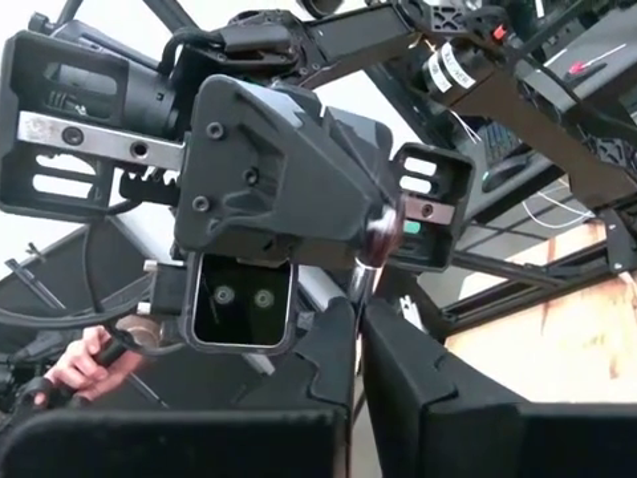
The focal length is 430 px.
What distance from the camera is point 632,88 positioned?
848 millimetres

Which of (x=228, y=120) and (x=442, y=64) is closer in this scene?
(x=228, y=120)

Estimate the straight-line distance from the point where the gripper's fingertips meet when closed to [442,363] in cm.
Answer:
4.1

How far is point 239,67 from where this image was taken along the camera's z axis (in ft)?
0.77

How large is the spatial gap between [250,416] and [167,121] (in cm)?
15.0

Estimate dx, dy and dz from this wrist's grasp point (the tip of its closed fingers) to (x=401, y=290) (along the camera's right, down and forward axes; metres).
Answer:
(0.138, 0.074, 0.664)

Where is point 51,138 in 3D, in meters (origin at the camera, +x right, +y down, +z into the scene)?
(-0.086, -0.032, 0.138)

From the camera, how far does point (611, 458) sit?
36mm

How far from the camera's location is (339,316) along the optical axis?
0.301ft

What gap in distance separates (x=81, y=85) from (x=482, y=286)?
790 mm

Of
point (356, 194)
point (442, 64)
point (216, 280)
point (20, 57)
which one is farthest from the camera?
point (442, 64)

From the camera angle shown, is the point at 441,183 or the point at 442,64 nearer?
the point at 441,183

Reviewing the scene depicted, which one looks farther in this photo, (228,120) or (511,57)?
(511,57)

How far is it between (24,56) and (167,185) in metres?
0.06

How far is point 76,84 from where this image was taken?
5.76 inches

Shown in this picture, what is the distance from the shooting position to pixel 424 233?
0.624 feet

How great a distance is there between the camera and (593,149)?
18.81 inches

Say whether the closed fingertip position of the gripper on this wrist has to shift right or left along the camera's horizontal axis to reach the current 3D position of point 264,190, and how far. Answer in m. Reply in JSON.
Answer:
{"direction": "left", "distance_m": 0.029}

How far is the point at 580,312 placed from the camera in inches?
23.17

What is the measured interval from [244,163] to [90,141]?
0.05m

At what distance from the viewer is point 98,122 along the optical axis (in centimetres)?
14.8

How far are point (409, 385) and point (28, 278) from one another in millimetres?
1977

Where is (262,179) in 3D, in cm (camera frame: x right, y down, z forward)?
(-1.9, -2.0, 14.3)

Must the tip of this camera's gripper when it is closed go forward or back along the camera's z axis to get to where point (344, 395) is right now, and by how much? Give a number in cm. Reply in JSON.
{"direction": "back", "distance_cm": 4.9}

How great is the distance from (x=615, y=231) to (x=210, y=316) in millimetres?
665

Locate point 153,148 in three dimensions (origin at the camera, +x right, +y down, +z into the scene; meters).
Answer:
(-0.057, -0.031, 0.148)

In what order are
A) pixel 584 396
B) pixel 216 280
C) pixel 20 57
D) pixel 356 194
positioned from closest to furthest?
pixel 356 194
pixel 20 57
pixel 216 280
pixel 584 396
